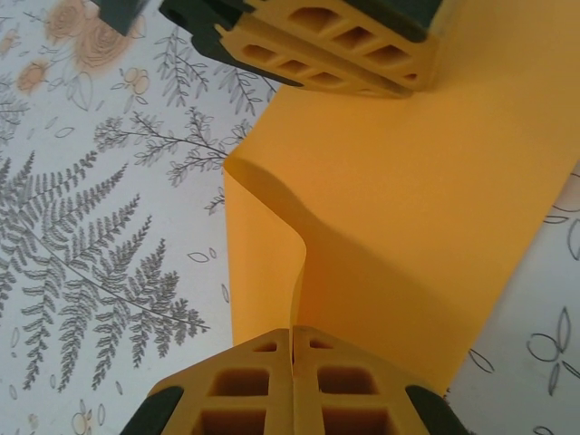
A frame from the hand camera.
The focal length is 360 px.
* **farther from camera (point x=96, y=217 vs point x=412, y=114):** point x=96, y=217
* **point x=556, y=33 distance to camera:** 0.093 m
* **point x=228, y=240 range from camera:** 0.125 m
